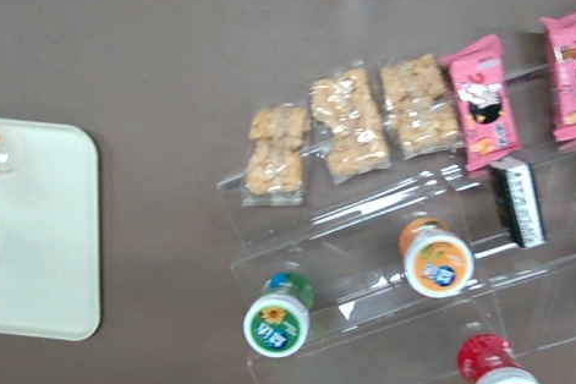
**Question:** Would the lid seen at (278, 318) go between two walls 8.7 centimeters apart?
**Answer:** yes

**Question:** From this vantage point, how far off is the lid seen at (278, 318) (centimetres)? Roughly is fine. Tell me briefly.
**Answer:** Roughly 41 centimeters.

